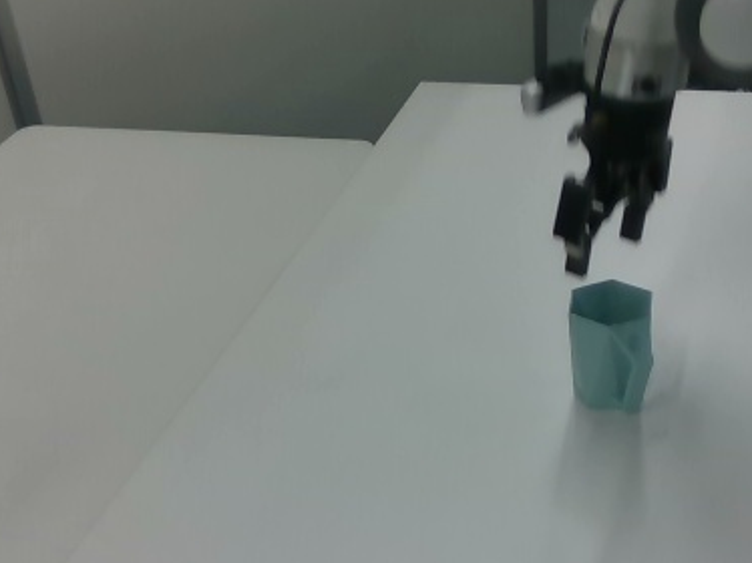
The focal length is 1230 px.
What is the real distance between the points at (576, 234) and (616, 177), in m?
0.06
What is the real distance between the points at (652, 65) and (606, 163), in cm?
9.8
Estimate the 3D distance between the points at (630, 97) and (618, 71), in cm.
2.4
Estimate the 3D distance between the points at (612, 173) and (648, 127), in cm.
5.3
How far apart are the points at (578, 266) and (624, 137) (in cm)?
12.6
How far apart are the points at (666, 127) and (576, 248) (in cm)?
13.0
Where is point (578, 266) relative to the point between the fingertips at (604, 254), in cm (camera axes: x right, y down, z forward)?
-3.3, 1.7, -4.4
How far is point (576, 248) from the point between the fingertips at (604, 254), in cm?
6.0
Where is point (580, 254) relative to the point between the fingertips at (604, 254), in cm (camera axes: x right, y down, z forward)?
-3.2, 0.7, -5.1
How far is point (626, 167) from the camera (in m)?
1.09
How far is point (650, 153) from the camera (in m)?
1.06
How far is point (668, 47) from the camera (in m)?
1.00
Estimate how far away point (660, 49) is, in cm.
99.7
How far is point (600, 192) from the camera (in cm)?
109.0
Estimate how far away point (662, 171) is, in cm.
114.9
